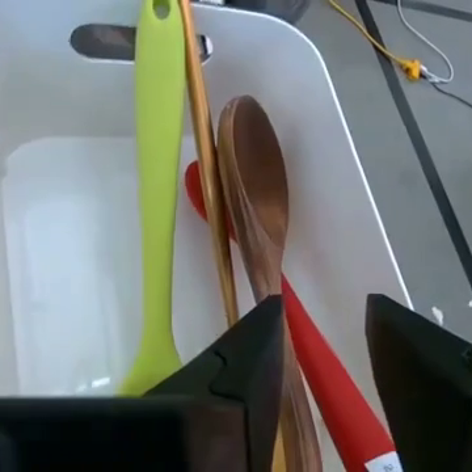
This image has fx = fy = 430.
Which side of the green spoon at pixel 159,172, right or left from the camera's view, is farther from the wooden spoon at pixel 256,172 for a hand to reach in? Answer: left
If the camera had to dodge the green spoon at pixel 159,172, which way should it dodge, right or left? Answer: right
